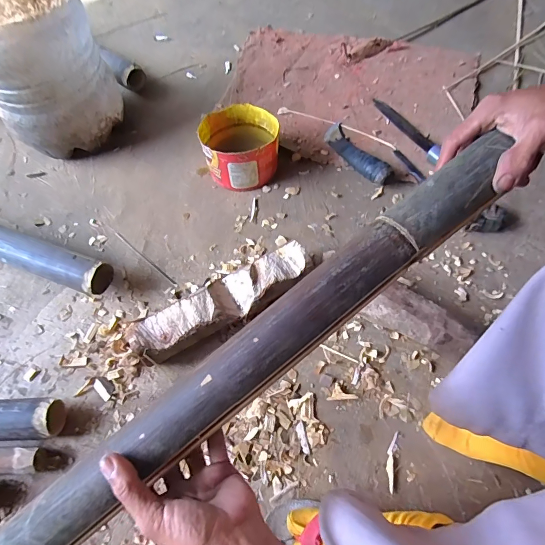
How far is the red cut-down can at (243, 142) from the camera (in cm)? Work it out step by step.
Opposite edges: (238, 103), (238, 191)
Actual size ~ 18.1 cm
Size in the image = 191 - 103 = 88 px
Focal length ~ 380 px
Distance from the camera = focal length * actual size / size in the image = 380 * 18.1 / 88 = 78.2 cm
